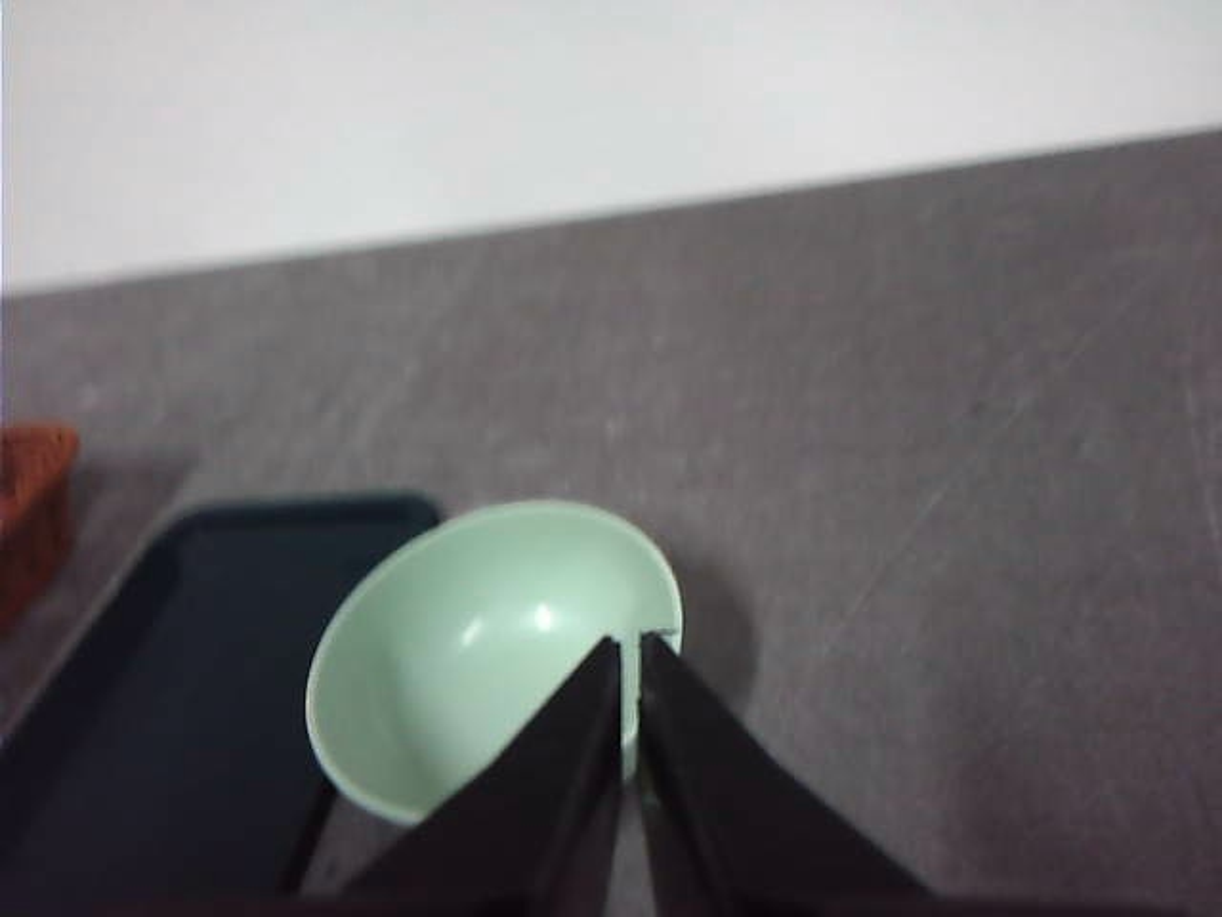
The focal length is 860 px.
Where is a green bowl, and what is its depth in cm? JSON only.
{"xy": [468, 625], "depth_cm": 37.5}
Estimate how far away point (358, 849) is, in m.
0.32
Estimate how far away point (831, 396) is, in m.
0.46
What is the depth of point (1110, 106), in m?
0.60
